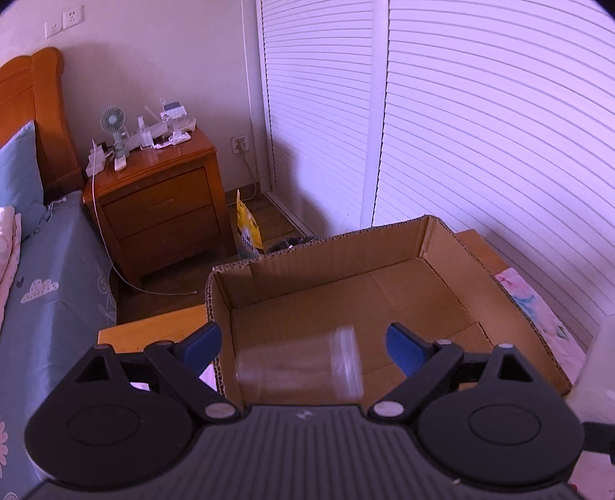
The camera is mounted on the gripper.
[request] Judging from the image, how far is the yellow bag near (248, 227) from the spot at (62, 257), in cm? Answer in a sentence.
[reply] Measured in 3D, the distance from the yellow bag near (248, 227) to the spot at (62, 257) is 57.2cm.
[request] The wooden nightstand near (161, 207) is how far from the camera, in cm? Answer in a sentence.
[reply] From where the picture was taken, the wooden nightstand near (161, 207) is about 86.9cm away.
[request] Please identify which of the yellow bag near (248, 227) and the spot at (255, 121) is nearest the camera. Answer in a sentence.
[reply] Depth-wise, of the yellow bag near (248, 227) and the spot at (255, 121), the nearer is the yellow bag near (248, 227).
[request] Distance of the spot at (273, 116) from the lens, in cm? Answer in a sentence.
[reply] Along the camera's viewing axis, the spot at (273, 116) is 115.3cm out.
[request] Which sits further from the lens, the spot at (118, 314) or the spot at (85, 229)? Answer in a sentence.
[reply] Seen from the camera, of the spot at (85, 229) and the spot at (118, 314) the further one is the spot at (118, 314).
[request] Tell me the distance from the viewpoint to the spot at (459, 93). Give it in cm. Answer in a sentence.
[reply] Seen from the camera, the spot at (459, 93) lies at a depth of 38.6cm.
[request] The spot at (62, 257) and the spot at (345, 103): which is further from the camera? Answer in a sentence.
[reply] Of the spot at (62, 257) and the spot at (345, 103), the one sitting further away is the spot at (345, 103).
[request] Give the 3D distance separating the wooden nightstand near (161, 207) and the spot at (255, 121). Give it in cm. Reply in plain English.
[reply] Straight-line distance, the wooden nightstand near (161, 207) to the spot at (255, 121): 64.3cm.
